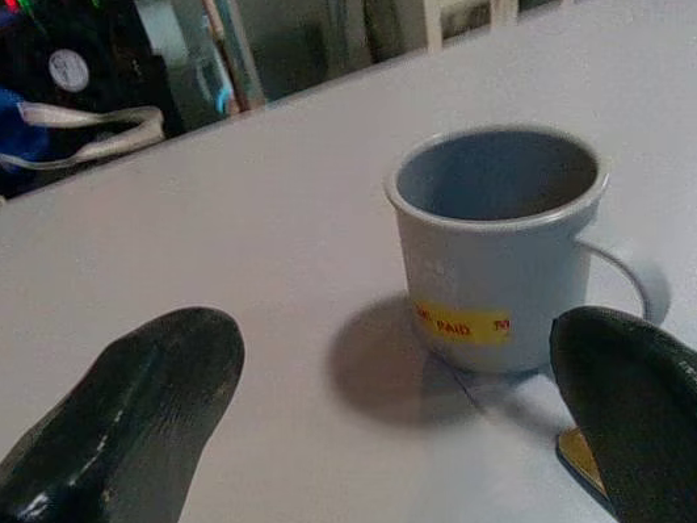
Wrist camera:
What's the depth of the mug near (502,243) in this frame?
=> 17.5 cm
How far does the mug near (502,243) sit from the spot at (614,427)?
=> 9.9 cm
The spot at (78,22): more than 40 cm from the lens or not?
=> yep
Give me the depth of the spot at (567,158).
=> 20.6 cm
